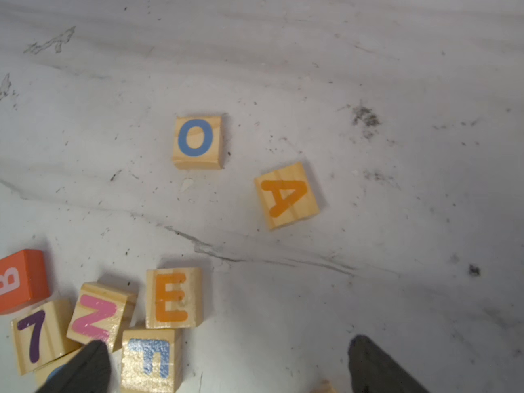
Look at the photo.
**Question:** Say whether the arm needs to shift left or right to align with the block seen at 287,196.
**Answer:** right

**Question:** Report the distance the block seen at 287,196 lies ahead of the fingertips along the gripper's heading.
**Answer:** 3.1 inches

